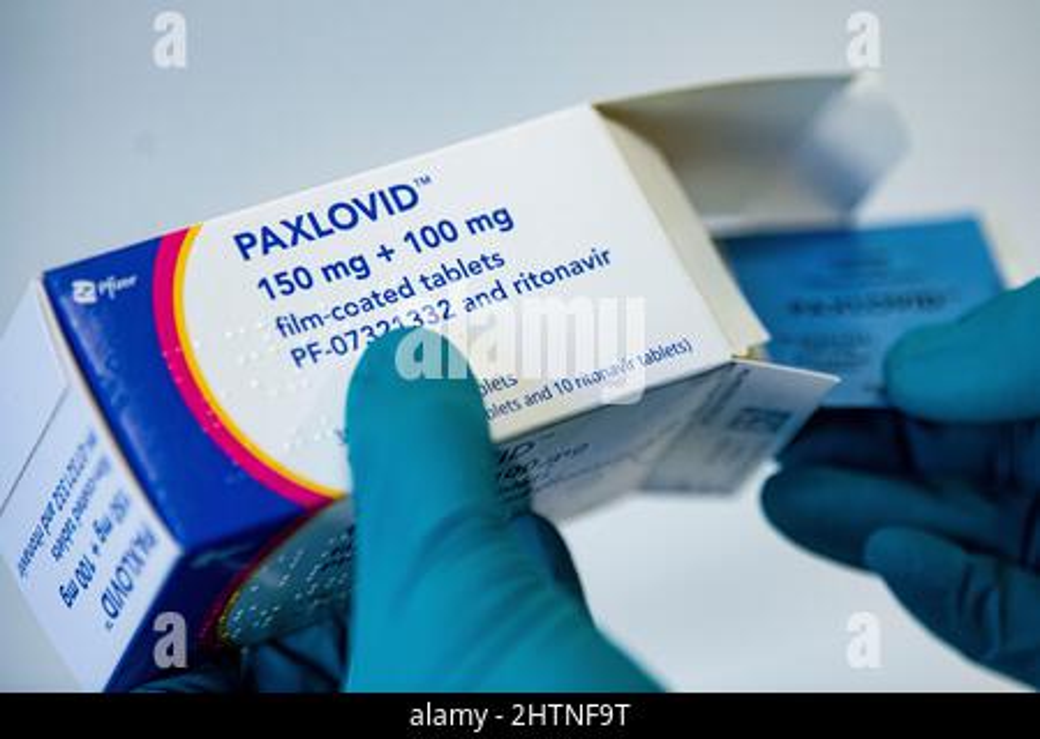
Operator: what depth is the blue nitrile glove located at (433, 564) at
A. 0.139 m B. 0.238 m
Robot: B.
Operator: Out of the spot at pixel (999, 513) and the spot at pixel (602, 239), which is closer in?
A. the spot at pixel (602, 239) B. the spot at pixel (999, 513)
Robot: A.
Operator: How far back from the lens is the open cardboard box flap located at (770, 146)?
A. 2.869 m B. 1.411 m C. 0.694 m D. 0.341 m
Robot: D.
Operator: what depth is the spot at pixel (461, 220) at
A. 0.261 m B. 0.431 m C. 0.158 m
Robot: A.
Operator: If you measured straight from the open cardboard box flap located at (770, 146) to the spot at pixel (461, 220) with a ruler, what would you get?
A. 0.062 m B. 0.020 m C. 0.036 m D. 0.108 m
Robot: D.
Operator: How far does the spot at pixel (449, 437) lie from the point of view of this shot?
A. 0.241 m B. 0.148 m
Robot: A.
